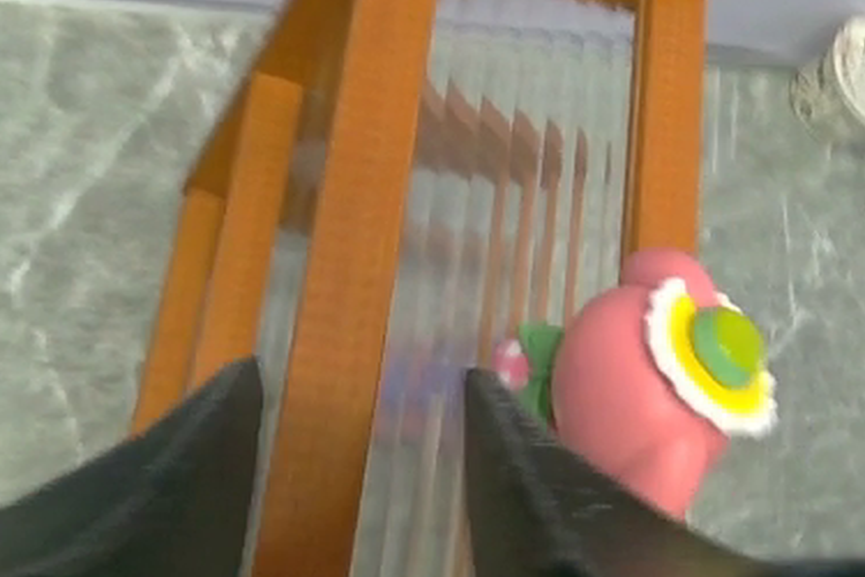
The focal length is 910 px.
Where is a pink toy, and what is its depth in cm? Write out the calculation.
Location: (647, 384)
Edges: (584, 305), (725, 447)
Apparent size = sqrt((725 - 584)**2 + (447 - 305)**2) = 200 px
Physical size ~ 3.8 cm
Depth = focal length * physical size / apparent size = 910 * 3.8 / 200 = 17.3 cm
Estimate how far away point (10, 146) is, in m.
0.465
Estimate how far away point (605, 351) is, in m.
0.172
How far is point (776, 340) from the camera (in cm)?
64.7
